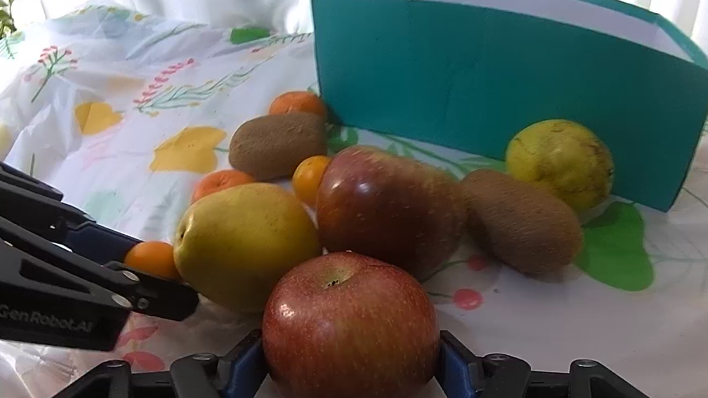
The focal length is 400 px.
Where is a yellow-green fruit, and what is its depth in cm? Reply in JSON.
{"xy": [242, 237], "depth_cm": 15.9}
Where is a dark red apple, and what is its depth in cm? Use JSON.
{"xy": [389, 207], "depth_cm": 15.3}
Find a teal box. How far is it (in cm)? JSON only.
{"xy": [446, 56], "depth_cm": 23.5}
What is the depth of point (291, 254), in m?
0.169
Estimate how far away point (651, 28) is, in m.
0.279
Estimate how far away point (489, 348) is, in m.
0.168
